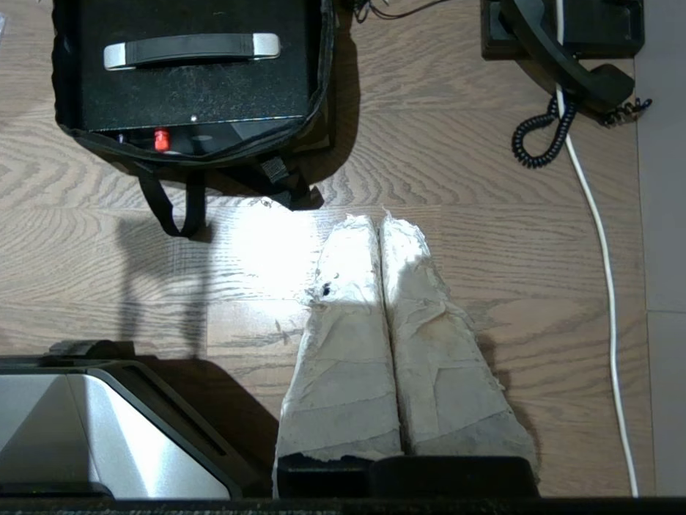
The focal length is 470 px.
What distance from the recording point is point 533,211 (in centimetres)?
66.6

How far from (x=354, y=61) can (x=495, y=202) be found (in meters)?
0.288

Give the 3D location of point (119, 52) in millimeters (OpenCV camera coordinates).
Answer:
(-253, -231, 527)

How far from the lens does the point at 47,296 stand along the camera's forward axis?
0.664 meters

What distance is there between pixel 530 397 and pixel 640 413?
0.503ft

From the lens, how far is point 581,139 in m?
0.669

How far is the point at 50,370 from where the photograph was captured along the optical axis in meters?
0.398

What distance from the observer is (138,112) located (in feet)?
1.745

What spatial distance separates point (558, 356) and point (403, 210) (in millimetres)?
294

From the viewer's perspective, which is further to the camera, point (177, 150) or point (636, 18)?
point (636, 18)

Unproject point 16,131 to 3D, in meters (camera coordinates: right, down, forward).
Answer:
(-0.481, -0.185, 0.683)

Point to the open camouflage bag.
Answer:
(83, 136)

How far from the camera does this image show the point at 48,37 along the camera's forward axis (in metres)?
0.693

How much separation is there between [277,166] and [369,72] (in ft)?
0.805

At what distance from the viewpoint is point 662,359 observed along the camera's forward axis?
2.047 feet

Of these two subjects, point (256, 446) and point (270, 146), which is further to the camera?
point (256, 446)

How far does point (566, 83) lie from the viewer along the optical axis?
63.3cm
